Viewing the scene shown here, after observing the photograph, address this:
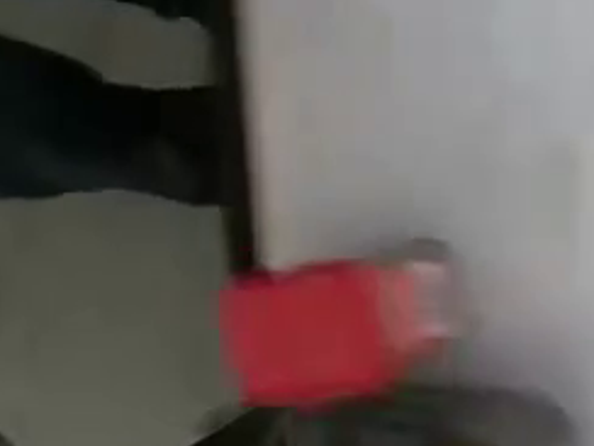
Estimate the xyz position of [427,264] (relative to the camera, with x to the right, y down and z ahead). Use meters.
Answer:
(0.053, 0.017, 0.322)

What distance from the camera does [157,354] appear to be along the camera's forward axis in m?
1.551

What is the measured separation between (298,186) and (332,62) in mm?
58

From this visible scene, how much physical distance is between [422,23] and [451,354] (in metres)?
0.142

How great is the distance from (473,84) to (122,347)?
4.481 feet

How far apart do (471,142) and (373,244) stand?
65 mm

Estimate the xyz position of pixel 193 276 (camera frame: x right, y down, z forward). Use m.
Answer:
(-0.177, 0.099, 1.484)

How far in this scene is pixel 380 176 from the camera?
354 millimetres

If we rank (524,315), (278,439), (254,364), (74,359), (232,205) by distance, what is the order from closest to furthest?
(278,439) → (254,364) → (524,315) → (232,205) → (74,359)

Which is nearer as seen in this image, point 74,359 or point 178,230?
point 178,230

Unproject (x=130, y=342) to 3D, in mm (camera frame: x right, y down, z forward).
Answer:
(-308, 230, 1588)

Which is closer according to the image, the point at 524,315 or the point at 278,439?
the point at 278,439

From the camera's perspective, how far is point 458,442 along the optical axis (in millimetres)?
264

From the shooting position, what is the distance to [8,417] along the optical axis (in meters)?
1.819

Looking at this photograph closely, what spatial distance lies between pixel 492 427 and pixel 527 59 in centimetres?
14.9

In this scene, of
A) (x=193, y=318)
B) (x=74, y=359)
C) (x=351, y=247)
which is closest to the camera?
(x=351, y=247)

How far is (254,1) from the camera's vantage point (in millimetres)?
384

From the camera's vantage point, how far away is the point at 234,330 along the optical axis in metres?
0.301

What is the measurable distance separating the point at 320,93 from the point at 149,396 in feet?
4.252

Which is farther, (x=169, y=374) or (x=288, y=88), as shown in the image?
(x=169, y=374)

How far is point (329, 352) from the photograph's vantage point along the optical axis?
0.281 meters

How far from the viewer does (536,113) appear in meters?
0.313

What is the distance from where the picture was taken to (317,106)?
14.54 inches
